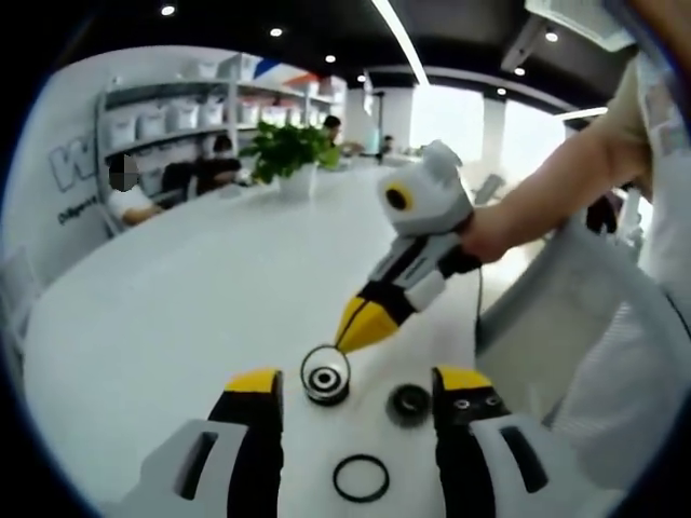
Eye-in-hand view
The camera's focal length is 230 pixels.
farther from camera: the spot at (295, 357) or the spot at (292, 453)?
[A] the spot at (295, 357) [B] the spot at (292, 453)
[A] the spot at (295, 357)
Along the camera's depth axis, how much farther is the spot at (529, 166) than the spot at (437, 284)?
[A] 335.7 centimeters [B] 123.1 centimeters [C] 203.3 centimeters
[A] 335.7 centimeters
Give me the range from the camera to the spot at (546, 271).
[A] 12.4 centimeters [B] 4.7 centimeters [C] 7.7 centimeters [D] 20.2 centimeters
[D] 20.2 centimeters
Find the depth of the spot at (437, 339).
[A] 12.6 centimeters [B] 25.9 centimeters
[B] 25.9 centimeters
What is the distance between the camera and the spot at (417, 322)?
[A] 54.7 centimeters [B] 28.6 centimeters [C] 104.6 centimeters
[B] 28.6 centimeters
